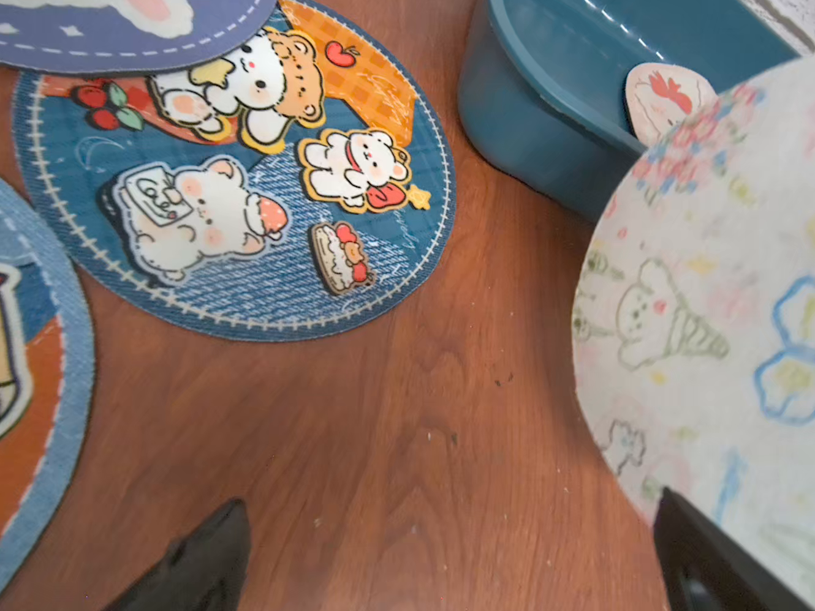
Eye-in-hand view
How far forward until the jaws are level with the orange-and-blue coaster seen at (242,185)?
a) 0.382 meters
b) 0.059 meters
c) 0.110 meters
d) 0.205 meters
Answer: c) 0.110 meters
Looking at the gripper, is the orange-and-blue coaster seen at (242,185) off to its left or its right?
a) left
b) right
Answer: a) left
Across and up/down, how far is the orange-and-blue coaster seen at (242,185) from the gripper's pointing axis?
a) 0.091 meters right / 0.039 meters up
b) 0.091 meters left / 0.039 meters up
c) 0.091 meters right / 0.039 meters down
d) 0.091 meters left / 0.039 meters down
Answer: b) 0.091 meters left / 0.039 meters up
